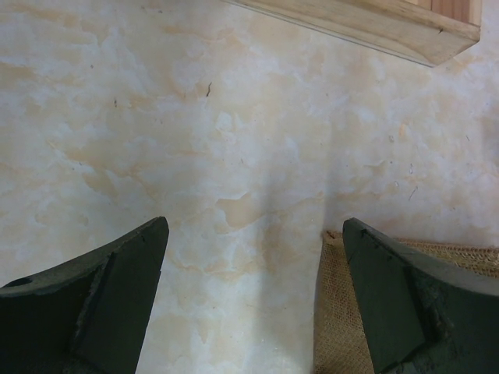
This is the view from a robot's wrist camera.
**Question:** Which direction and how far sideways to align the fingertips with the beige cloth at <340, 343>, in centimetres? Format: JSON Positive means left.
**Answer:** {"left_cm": -6.9}

